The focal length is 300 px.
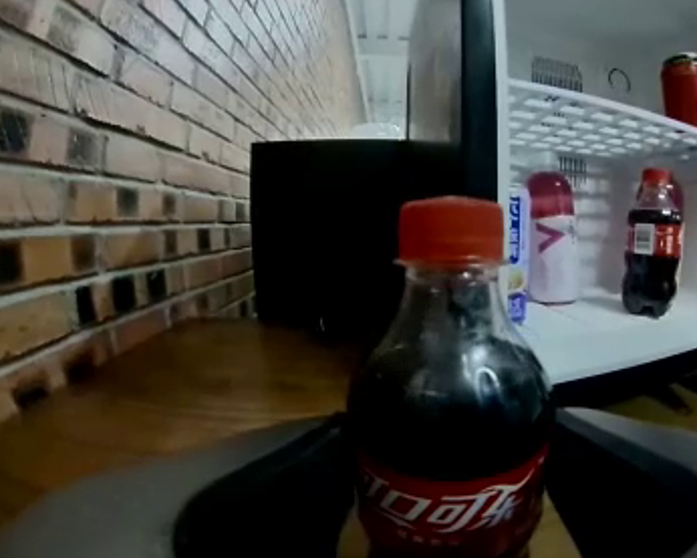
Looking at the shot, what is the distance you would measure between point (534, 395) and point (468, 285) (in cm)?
3.7

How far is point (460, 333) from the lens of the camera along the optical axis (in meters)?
0.078

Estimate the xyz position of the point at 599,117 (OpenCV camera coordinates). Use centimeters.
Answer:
(21.1, -14.5, 18.5)

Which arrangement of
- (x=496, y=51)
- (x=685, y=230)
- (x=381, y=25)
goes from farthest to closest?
(x=381, y=25) → (x=685, y=230) → (x=496, y=51)

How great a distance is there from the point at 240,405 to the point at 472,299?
26.6 centimetres

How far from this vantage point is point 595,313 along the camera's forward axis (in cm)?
25.3

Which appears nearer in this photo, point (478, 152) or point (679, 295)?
point (478, 152)

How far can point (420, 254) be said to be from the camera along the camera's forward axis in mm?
80

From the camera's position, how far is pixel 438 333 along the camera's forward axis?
80 mm

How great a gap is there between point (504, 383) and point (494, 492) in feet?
0.105

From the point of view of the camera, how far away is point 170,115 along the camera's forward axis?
45.6cm

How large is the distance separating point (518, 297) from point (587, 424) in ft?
0.670

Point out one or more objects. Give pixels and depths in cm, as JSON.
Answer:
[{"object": "cola bottle", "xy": [450, 438], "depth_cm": 6.9}]

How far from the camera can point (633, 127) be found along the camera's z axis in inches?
7.34

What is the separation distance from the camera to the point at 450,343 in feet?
0.254

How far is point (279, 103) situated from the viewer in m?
0.890

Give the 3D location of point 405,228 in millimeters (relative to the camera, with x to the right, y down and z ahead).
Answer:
(16, -14, 85)

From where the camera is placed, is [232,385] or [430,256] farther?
[232,385]
